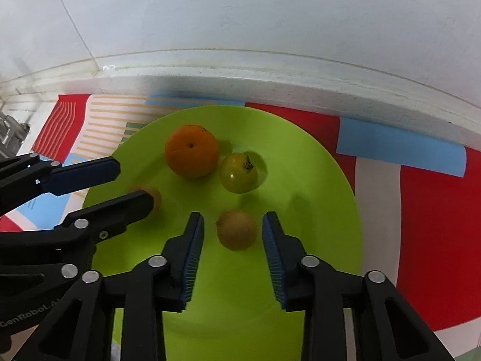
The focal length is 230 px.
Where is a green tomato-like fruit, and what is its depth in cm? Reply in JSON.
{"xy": [239, 176], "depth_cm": 15.4}
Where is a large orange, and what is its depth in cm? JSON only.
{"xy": [191, 152], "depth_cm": 15.8}
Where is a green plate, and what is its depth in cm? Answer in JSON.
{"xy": [232, 334], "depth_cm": 11.6}
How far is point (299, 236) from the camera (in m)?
0.15
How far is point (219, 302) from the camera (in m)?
0.13
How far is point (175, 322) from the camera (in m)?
0.12
